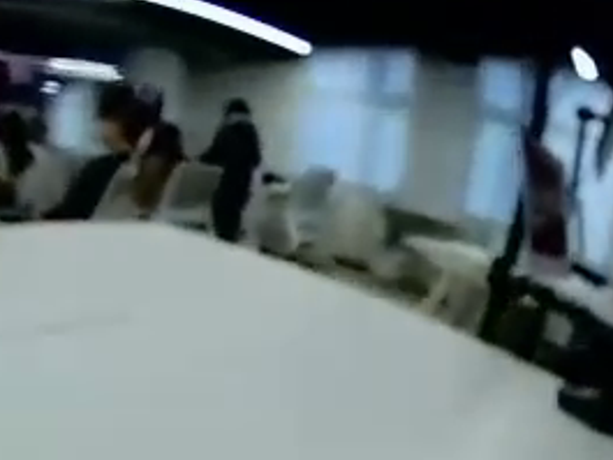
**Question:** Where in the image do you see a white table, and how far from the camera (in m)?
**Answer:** x=105, y=438, 0.26 metres

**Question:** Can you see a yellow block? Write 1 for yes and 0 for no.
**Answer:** 0

